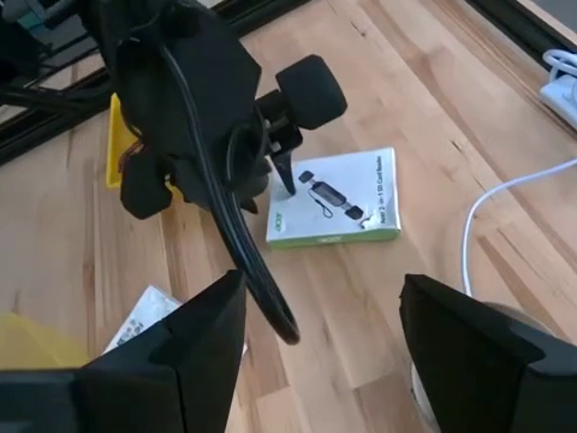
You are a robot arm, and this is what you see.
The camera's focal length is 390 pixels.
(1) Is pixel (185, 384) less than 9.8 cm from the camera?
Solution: yes
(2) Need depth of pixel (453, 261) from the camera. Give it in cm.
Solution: I'd estimate 30.5 cm.
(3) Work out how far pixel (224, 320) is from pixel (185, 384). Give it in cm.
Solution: Roughly 2.0 cm in a straight line.
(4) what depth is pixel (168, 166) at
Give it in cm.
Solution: Close to 30.4 cm.
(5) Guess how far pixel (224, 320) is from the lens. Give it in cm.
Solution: Maybe 8.1 cm.
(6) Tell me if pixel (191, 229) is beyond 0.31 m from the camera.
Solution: yes
